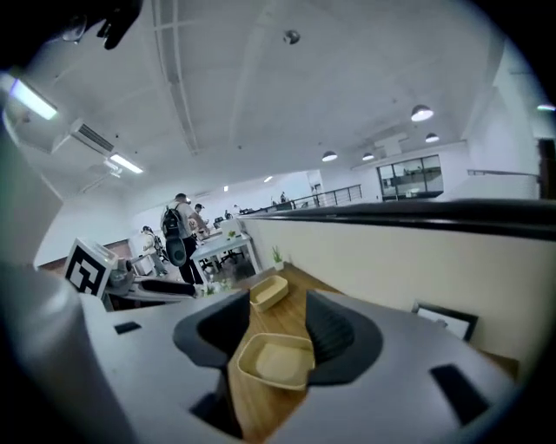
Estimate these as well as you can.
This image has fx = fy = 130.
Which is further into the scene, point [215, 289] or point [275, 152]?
Probably point [275, 152].
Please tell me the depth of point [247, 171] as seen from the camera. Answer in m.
It's about 3.9 m away.
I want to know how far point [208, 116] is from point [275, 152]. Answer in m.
I get 2.2 m.
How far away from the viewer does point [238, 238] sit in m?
About 1.8 m from the camera.
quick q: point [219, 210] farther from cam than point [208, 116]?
yes
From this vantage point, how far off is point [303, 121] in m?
It's about 3.2 m away.
